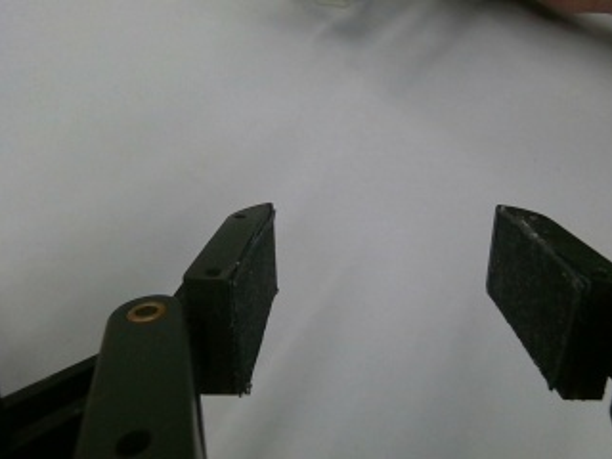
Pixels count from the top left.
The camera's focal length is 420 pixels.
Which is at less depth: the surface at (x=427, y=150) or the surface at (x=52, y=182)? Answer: the surface at (x=52, y=182)
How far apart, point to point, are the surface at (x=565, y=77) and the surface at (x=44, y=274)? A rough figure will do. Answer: approximately 306 mm
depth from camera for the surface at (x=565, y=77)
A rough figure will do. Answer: approximately 256 mm
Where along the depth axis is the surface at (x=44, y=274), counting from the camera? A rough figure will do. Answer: approximately 169 mm
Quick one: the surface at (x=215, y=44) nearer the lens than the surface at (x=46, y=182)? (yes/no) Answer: no
